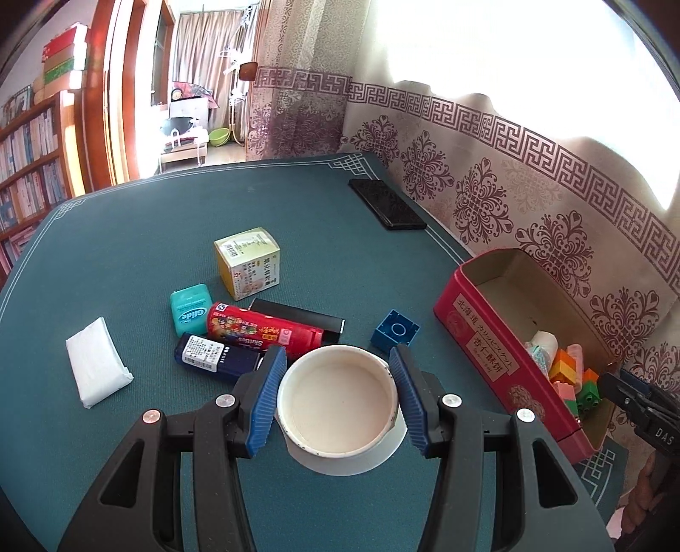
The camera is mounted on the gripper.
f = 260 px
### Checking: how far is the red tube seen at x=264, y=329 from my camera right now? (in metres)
0.183 metres.

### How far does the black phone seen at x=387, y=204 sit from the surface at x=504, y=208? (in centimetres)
19.3 centimetres.

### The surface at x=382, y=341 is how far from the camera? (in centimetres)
21.6 centimetres.

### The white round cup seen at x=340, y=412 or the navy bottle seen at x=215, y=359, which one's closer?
The white round cup.

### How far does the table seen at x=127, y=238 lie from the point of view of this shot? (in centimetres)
27.3 centimetres.

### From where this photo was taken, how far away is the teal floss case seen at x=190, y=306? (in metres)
0.203 metres.

